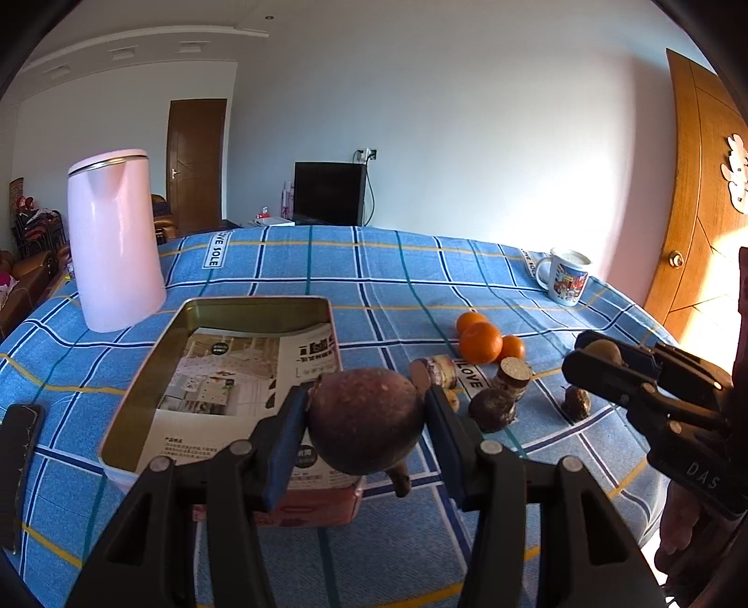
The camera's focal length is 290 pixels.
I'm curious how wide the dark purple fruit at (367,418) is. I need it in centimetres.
Close to 4.4 centimetres.
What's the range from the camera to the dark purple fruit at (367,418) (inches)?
3.8 inches or so.
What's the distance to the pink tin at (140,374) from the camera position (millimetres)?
That's 152 millimetres.
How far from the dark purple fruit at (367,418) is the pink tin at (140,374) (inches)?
Around 6.6 inches.
